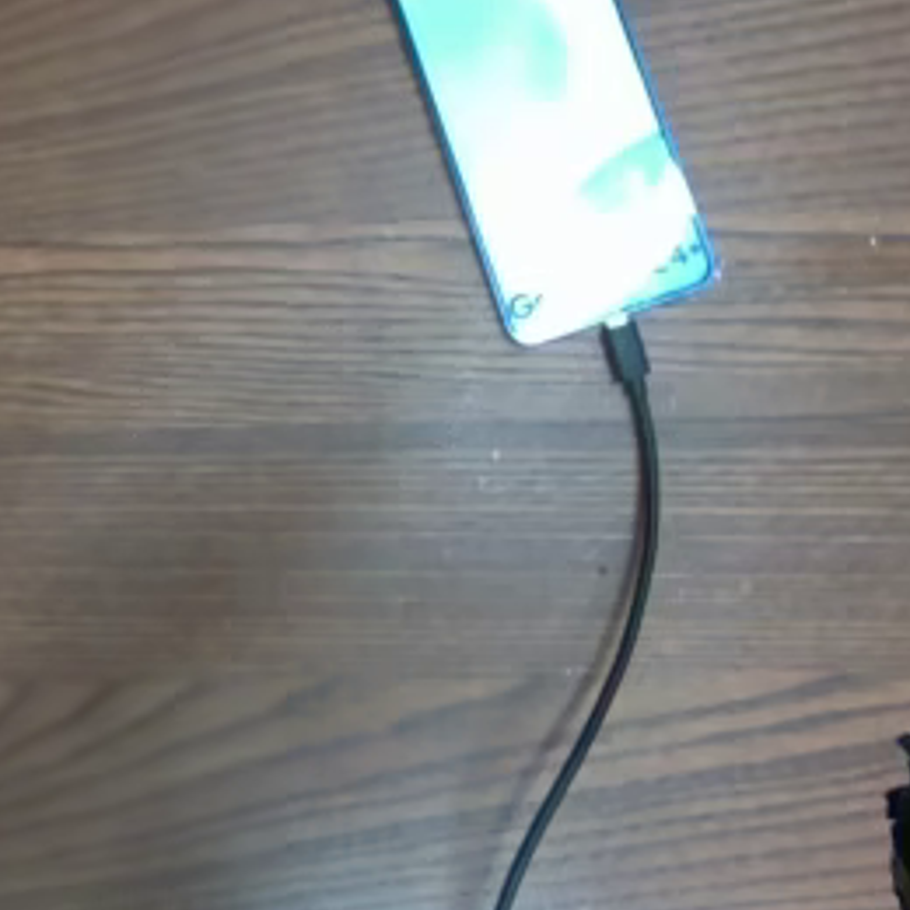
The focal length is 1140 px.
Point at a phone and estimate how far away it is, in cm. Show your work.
Pixel: (593, 250)
Endpoints: (445, 146), (647, 76)
Apparent span = sqrt((647 - 445)**2 + (146 - 76)**2) = 214 px
Physical span ~ 7.5 cm
Distance from the camera = focal length * physical span / apparent span = 1140 * 7.5 / 214 = 40.0 cm
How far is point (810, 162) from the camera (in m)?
0.404
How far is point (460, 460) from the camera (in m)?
0.407
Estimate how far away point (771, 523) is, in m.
0.398
